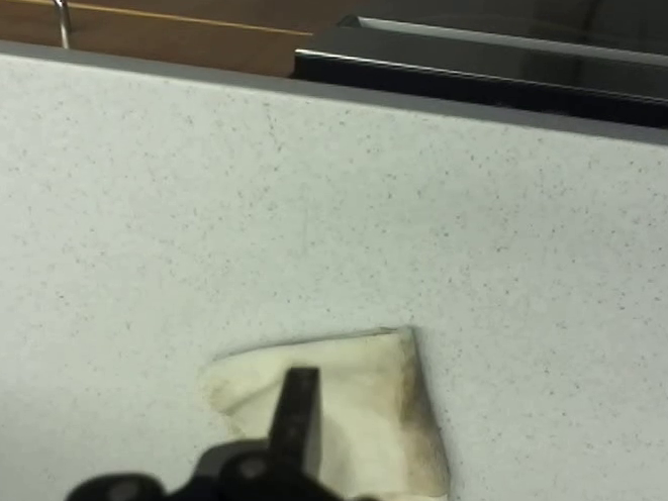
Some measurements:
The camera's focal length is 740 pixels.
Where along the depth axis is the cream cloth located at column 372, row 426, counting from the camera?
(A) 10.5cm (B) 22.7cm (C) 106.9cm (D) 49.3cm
D
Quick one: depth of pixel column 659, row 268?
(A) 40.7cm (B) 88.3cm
A
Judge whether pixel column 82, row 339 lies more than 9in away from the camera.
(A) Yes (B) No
A
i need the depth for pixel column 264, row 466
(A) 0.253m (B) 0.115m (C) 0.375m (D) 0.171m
B
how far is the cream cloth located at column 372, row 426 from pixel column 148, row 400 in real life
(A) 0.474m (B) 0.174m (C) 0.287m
B
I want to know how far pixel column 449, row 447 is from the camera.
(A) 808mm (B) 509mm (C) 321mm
B
